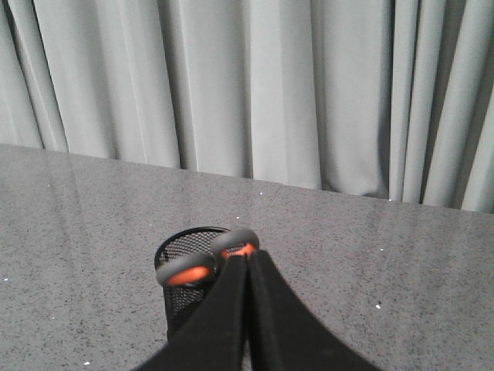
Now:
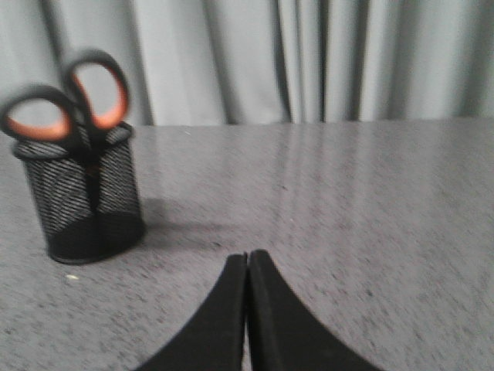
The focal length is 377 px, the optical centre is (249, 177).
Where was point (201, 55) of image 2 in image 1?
[306, 125]
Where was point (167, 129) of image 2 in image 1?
[264, 184]
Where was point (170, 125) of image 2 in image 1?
[267, 181]
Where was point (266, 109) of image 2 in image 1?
[362, 178]
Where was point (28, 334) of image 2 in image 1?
out of view
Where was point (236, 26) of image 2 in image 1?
[345, 99]
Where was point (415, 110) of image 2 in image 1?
out of view
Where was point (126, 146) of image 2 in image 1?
hidden
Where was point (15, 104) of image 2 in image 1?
[172, 271]
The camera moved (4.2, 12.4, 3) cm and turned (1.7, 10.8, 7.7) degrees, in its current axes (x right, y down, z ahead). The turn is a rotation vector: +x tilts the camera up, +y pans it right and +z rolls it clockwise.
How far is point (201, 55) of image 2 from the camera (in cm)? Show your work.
In image 1: (306, 125)
Lens distortion: small
Without the rotation = (306, 125) rotated by (-1.7, -10.8, -7.7) degrees = (228, 134)
Shift in y = 134 − 55 = 79 px
Pixels from centre = 134 − 177 = -43 px
Depth = (focal length × move down − pixels from centre × move ahead) ÷ shift = (377 × 12.4 − (-43) × 3) ÷ 79 = (4674.8 − (-129)) ÷ 79 = 4803.8 ÷ 79 = 60.8 cm
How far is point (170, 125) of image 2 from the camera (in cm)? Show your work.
In image 1: (267, 181)
Lens distortion: small
Without the rotation = (267, 181) rotated by (-1.7, -10.8, -7.7) degrees = (197, 195)
Shift in y = 195 − 125 = 70 px
Pixels from centre = 195 − 177 = 18 px
Depth = (focal length × move down − pixels from centre × move ahead) ÷ shift = (377 × 12.4 − 18 × 3) ÷ 70 = (4674.8 − 54) ÷ 70 = 4620.8 ÷ 70 = 66.0 cm
